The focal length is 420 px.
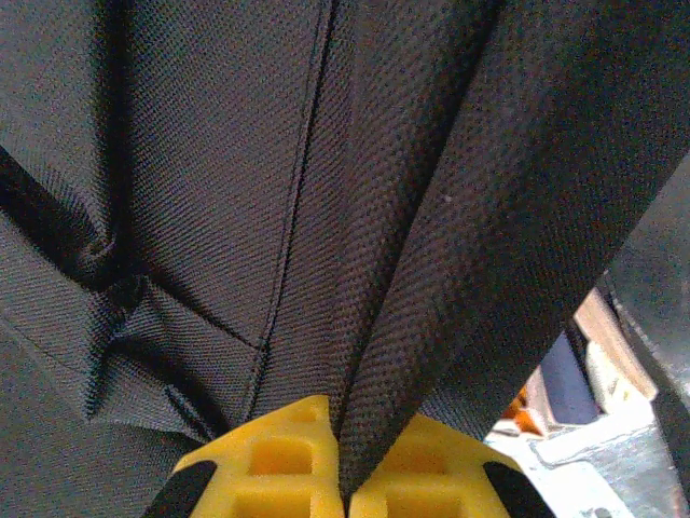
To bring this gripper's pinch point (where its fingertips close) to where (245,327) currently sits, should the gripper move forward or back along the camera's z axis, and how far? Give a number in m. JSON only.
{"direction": "forward", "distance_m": 0.024}

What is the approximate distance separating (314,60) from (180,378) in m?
0.099

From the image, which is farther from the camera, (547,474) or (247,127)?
(547,474)

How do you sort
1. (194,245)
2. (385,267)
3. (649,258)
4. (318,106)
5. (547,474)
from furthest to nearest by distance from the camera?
1. (547,474)
2. (649,258)
3. (194,245)
4. (318,106)
5. (385,267)

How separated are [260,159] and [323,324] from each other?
0.045 metres

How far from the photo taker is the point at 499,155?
0.167 ft

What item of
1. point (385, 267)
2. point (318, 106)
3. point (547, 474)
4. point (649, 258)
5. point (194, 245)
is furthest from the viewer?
point (547, 474)

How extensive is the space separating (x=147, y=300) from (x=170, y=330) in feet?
0.039

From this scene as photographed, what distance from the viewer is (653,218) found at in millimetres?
142

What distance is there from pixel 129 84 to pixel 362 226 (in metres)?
0.086

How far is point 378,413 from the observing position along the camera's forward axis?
6.1 centimetres

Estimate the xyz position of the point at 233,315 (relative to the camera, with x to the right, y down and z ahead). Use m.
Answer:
(-0.033, 0.017, 0.119)

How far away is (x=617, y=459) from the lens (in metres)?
0.173

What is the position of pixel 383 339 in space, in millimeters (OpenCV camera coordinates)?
(5, 12, 62)

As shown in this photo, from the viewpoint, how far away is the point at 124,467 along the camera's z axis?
0.476 ft

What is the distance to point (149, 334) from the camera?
0.129 m

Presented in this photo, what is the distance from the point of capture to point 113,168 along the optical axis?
117 millimetres

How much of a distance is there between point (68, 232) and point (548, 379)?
0.549 feet

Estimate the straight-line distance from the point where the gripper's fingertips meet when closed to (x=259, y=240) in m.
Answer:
0.049

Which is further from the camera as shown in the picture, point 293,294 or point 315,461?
point 293,294

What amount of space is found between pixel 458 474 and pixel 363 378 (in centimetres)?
1.9

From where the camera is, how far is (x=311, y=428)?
73 millimetres

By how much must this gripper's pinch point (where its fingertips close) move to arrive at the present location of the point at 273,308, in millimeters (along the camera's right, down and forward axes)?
(-21, -21, 20)

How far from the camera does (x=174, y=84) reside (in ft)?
0.357

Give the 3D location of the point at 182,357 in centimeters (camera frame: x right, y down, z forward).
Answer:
(-5.1, 3.1, 12.8)

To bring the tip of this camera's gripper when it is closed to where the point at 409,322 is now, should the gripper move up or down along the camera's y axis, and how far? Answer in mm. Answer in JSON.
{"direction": "up", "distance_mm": 26}

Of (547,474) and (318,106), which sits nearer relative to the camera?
(318,106)
